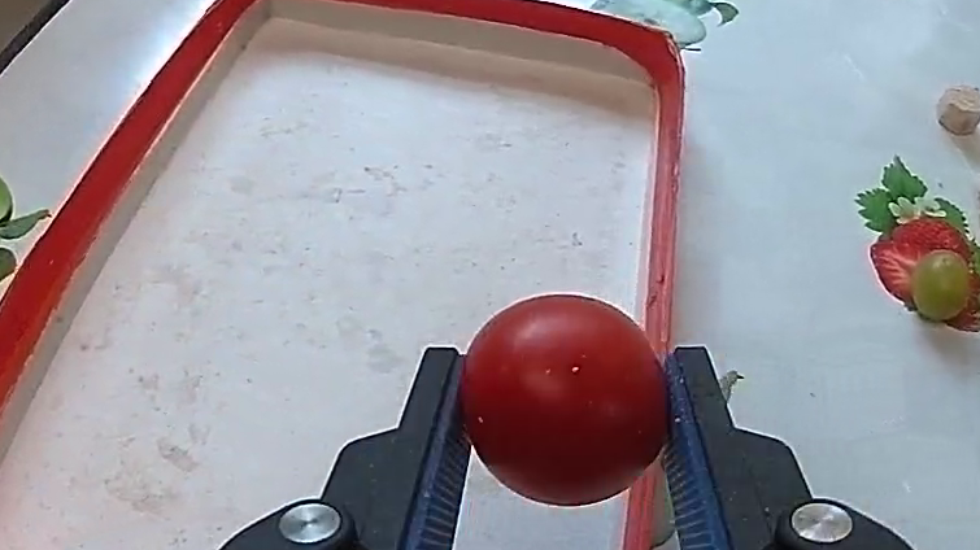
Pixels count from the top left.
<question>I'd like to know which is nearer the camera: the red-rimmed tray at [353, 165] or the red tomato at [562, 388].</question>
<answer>the red tomato</answer>
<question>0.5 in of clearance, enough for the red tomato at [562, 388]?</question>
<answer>no</answer>
